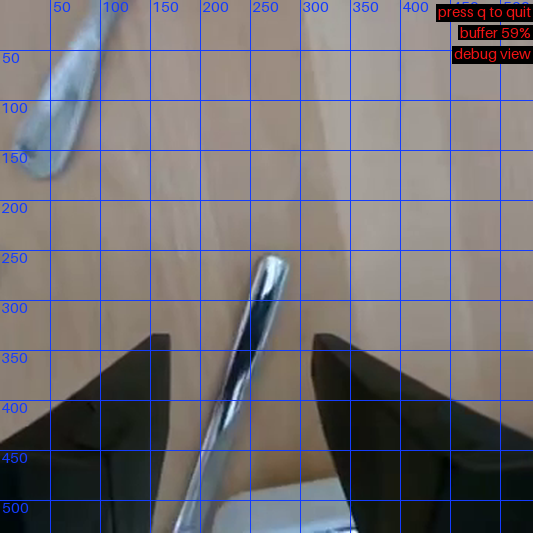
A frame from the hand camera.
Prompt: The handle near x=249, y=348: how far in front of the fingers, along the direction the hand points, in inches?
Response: 2.5 in

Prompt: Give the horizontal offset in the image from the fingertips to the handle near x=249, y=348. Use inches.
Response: right 0.3 in

